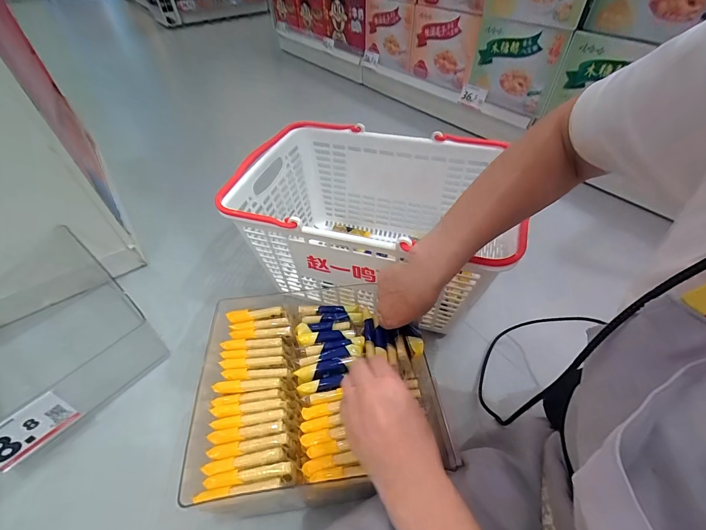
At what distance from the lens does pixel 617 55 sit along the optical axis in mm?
747

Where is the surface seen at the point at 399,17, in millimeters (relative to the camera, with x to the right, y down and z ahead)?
(180, -954, 1253)

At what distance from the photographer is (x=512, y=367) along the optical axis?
57.0 cm

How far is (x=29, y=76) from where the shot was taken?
925 mm

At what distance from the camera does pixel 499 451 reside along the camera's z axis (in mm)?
375

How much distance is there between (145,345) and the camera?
58.0 cm

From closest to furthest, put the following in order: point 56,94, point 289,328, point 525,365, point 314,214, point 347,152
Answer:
point 289,328 → point 525,365 → point 347,152 → point 314,214 → point 56,94

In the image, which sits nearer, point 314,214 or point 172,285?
point 172,285

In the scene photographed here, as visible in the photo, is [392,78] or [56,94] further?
[392,78]

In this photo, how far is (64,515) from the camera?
0.453 metres

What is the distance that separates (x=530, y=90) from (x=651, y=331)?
996mm

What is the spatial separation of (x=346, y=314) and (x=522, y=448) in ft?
0.902

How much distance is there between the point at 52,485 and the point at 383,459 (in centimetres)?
53.5

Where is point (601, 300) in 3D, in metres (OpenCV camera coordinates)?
(0.550, 0.078, 0.719)

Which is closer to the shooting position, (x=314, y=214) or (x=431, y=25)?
(x=314, y=214)

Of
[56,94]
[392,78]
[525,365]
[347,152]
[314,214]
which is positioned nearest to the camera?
[525,365]

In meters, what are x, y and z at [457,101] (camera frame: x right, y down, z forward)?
(0.392, -0.614, 1.218)

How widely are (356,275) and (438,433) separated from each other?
0.258 metres

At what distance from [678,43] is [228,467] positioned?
1.780 ft

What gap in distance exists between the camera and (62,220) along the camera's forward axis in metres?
0.627

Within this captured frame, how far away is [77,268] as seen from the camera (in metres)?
0.695

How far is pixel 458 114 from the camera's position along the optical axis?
4.073 feet

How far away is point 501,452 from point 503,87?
3.464 ft
